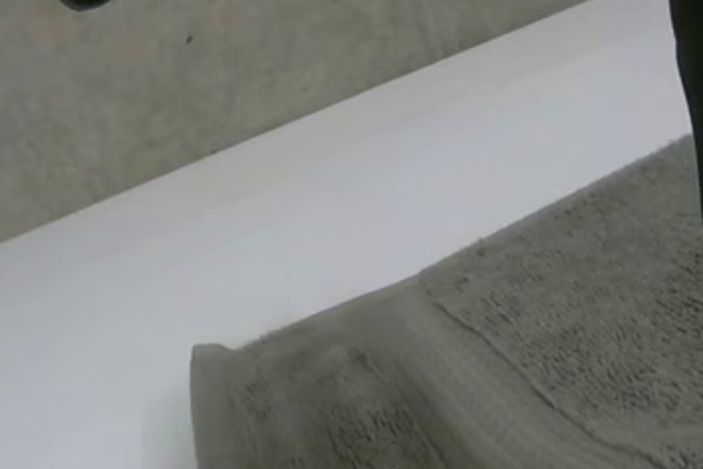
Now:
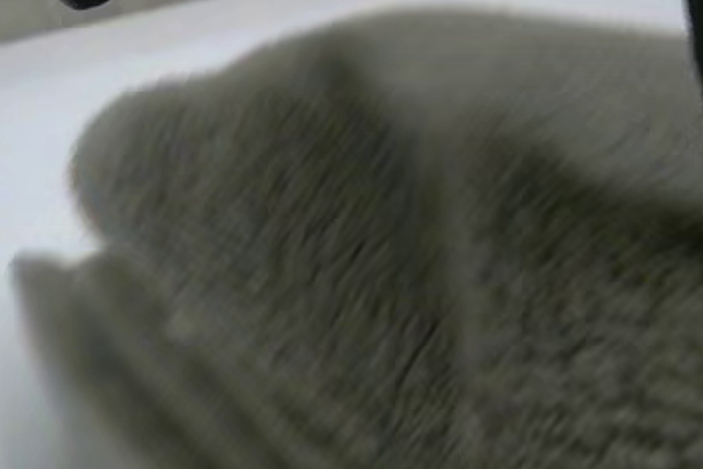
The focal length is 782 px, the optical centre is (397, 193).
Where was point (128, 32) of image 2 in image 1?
[506, 52]
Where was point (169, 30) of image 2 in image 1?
[544, 45]
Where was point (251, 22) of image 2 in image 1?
[618, 28]
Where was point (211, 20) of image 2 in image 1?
[578, 32]
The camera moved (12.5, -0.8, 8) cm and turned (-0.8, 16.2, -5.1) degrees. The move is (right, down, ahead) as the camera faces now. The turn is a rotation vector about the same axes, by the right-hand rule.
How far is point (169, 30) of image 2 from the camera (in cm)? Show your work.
In image 1: (544, 45)
Lens distortion: small
Corrected for the turn = (544, 45) rotated by (0.8, -16.2, 5.1) degrees = (334, 40)
Disparity in x = 334 - 169 = 165 px
Pixels from centre = 334 - 397 = -63 px
Depth = (focal length * move right - pixels from centre * move ahead) / disparity = (782 * 12.5 - (-63) * 8) / 165 = (9775 - (-504)) / 165 = 10279 / 165 = 62.3 cm
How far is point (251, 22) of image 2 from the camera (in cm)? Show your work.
In image 1: (618, 28)
Lens distortion: small
Corrected for the turn = (618, 28) rotated by (0.8, -16.2, 5.1) degrees = (405, 33)
Disparity in x = 405 - 251 = 154 px
Pixels from centre = 405 - 397 = 8 px
Depth = (focal length * move right - pixels from centre * move ahead) / disparity = (782 * 12.5 - 8 * 8) / 154 = (9775 - 64) / 154 = 9711 / 154 = 63.1 cm
